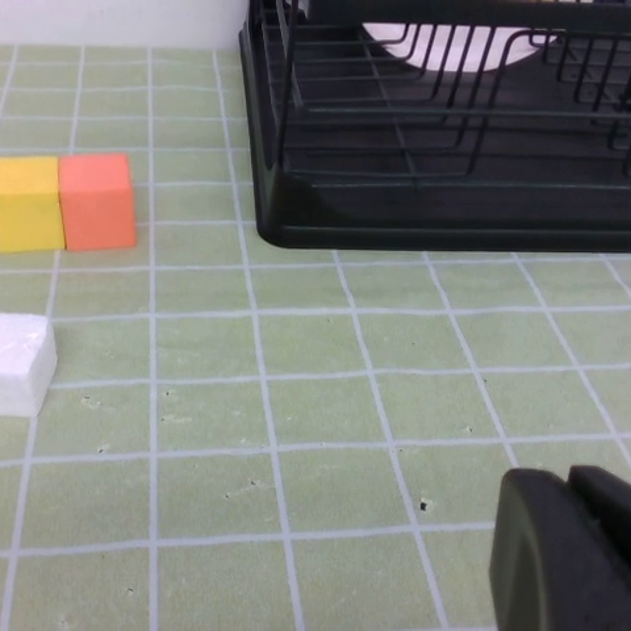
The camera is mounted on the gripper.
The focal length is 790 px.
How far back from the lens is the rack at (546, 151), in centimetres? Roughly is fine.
47 cm
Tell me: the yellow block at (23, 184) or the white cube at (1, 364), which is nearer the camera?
the white cube
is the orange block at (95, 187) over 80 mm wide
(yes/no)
no
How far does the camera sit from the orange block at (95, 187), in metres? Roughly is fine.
0.40 m
